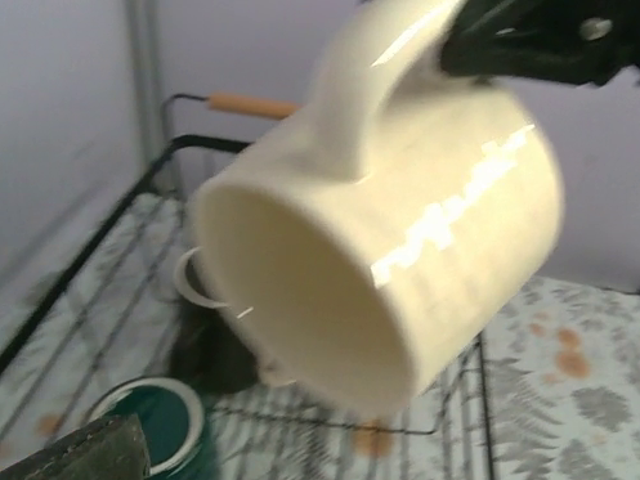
Input: Depth check: which is nearer the camera, the point at column 389, row 115 or the point at column 304, row 13?
Output: the point at column 389, row 115
Input: Depth check: which is nearer the camera, the point at column 450, row 108 or the point at column 356, row 61?
Output: the point at column 356, row 61
Input: Depth check: which is nearer the camera, the point at column 580, row 59 or the point at column 363, row 13?
Output: the point at column 363, row 13
Input: Does the point at column 62, row 166 lie beyond 50 inches of the camera?
Output: no
Input: how far between the point at column 450, row 108 and the point at column 356, row 61
Roughly is fine. Spell it out.
Output: two inches
Input: what's the real distance the point at column 363, row 13 to the point at column 62, row 166
Roughly is fine. Spell it out.
Output: twenty-three inches
